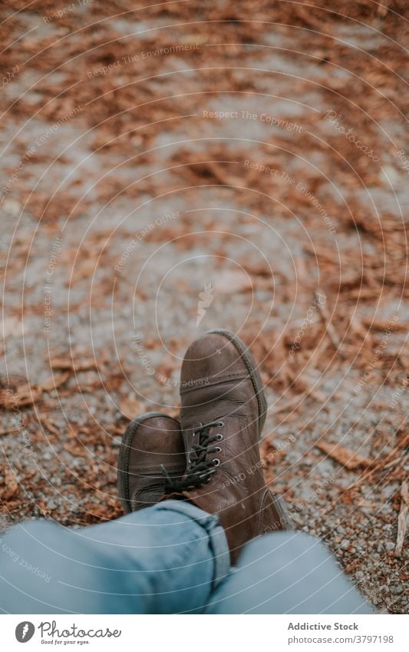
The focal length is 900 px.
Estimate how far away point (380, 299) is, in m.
1.11
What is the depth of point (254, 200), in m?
1.16
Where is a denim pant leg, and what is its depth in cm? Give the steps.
Pixel: (287, 580)
Endpoints: (225, 579), (356, 590)
Apparent size = √((356 − 225)² + (590 − 579)²) = 131 px
Actual size ≈ 14.1 cm
Depth = focal length × actual size ÷ apparent size = 900 × 14.1 ÷ 131 = 96.9 cm
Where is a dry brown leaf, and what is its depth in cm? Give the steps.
Pixel: (402, 518)
Endpoints: (398, 556), (406, 480)
Apparent size = √((406 − 398)² + (556 − 480)²) = 76 px
Actual size ≈ 8.7 cm
Depth = focal length × actual size ÷ apparent size = 900 × 8.7 ÷ 76 = 103.0 cm
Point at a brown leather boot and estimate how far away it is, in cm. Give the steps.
Pixel: (225, 438)
Endpoints: (209, 332), (235, 560)
Apparent size = √((235 − 209)² + (560 − 332)²) = 229 px
Actual size ≈ 26.9 cm
Depth = focal length × actual size ÷ apparent size = 900 × 26.9 ÷ 229 = 105.7 cm
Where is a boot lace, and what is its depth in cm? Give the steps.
Pixel: (197, 461)
Endpoints: (167, 493), (222, 421)
Apparent size = √((222 − 167)² + (493 − 421)²) = 91 px
Actual size ≈ 10.4 cm
Depth = focal length × actual size ÷ apparent size = 900 × 10.4 ÷ 91 = 102.9 cm
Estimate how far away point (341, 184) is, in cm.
115.1
